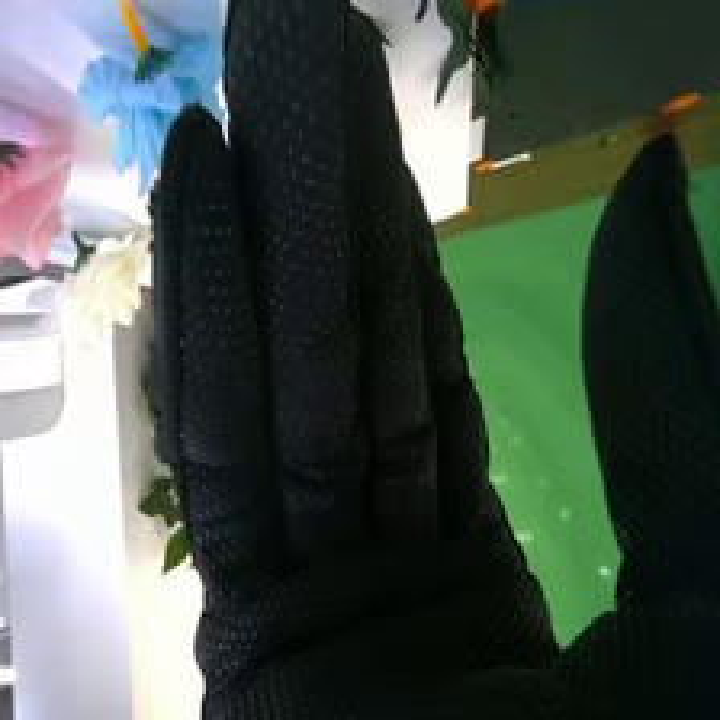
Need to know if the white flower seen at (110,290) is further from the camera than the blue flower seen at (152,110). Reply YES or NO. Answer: YES
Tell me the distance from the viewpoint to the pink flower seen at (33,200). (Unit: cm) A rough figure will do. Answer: 14 centimetres
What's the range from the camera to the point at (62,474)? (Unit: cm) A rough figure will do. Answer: 265 centimetres
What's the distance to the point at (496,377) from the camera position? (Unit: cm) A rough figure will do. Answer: 118 centimetres
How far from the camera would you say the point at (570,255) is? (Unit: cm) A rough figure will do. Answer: 108 centimetres
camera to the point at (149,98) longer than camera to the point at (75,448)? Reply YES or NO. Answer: NO
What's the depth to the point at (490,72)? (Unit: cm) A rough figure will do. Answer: 16 centimetres
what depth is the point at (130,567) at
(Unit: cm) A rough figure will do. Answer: 265 centimetres
